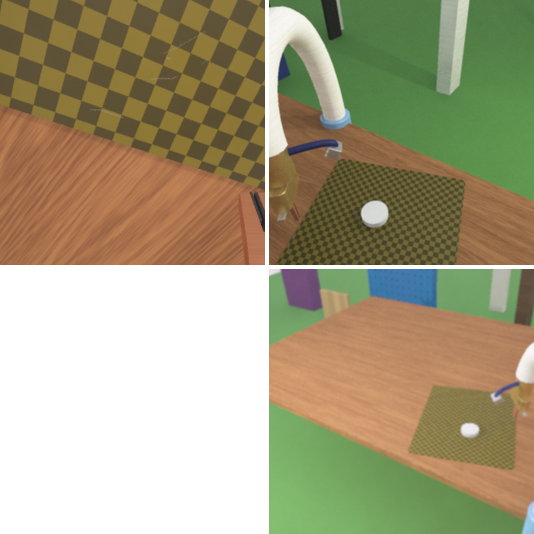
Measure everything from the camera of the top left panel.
The depth of the point at <44, 61> is 15.2 cm.
The distance from the camera to the point at <87, 222> is 19.1 cm.
The point at <128, 40> is at a depth of 14.7 cm.
The distance from the camera to the point at <8, 206> is 18.7 cm.
Relative to the camera, the point at <180, 165> sits at a depth of 17.5 cm.
The distance from the point at <87, 222> to the point at <242, 104> is 11.7 cm.
Relative to the camera, the point at <76, 32> sits at a depth of 14.7 cm.
From where the picture was taken, the point at <242, 104> is about 15.8 cm away.
